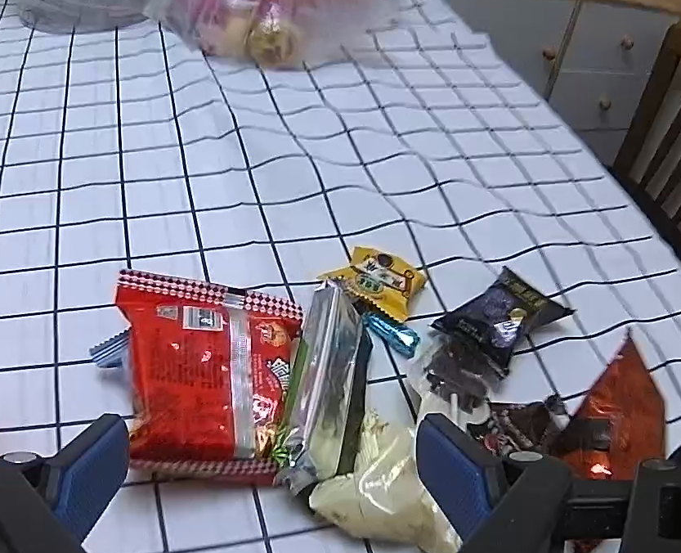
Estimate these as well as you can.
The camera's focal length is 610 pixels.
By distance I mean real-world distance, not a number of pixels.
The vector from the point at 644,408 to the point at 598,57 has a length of 35.0 in.
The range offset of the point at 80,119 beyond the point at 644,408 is 8.3 in.
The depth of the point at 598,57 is 37.8 in.
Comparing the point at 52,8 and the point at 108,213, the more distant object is the point at 52,8.
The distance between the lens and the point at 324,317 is 12.2 in.
